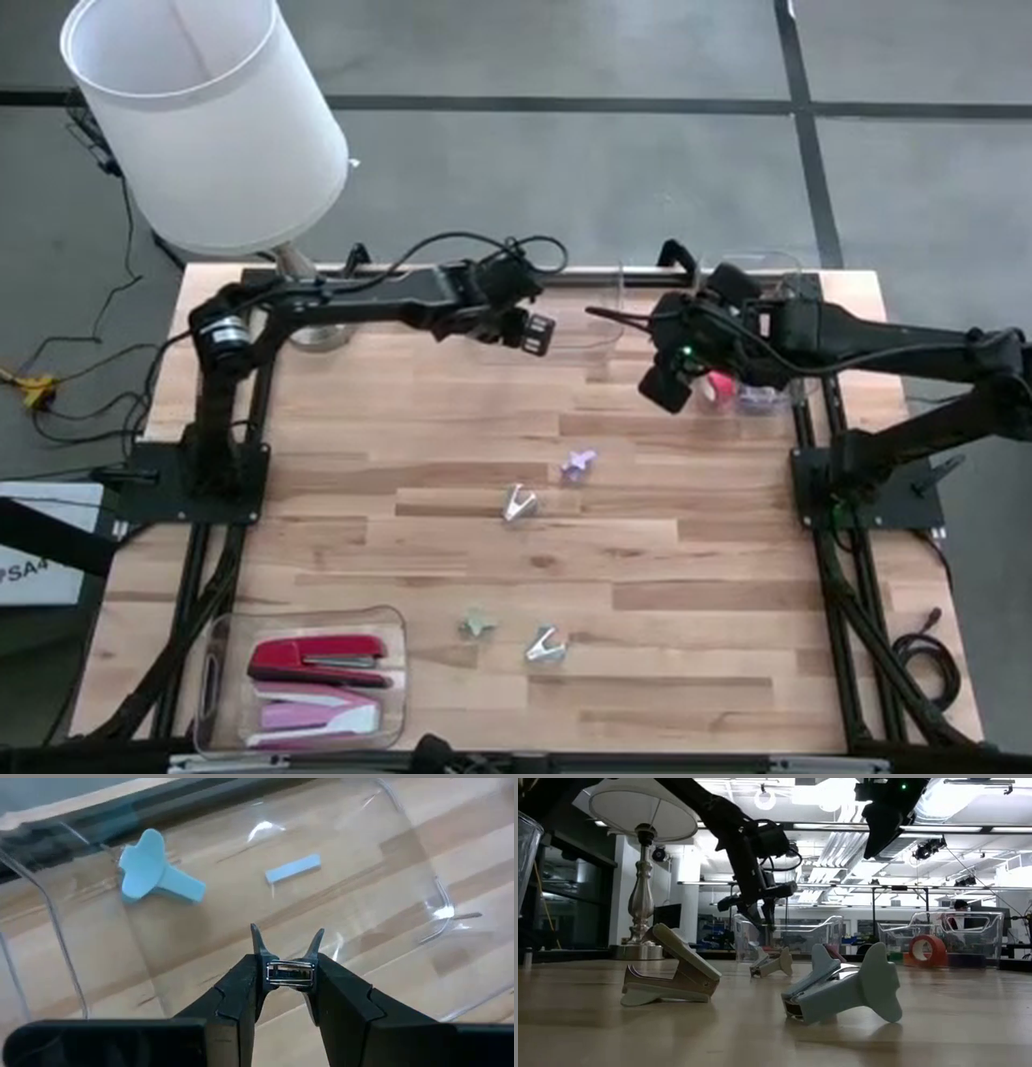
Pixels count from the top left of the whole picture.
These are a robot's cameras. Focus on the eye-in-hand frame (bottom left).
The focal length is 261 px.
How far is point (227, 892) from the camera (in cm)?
18.5
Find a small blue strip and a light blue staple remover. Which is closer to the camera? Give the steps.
Small blue strip: pixel (293, 869), depth ≈ 19.5 cm
Light blue staple remover: pixel (156, 874), depth ≈ 13.7 cm
Comparison: 13.7 < 19.5
Closer to the camera: light blue staple remover
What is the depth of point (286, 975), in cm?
9.3
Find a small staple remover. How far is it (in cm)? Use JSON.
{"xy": [290, 973], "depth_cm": 9.3}
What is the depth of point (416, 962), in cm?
19.5
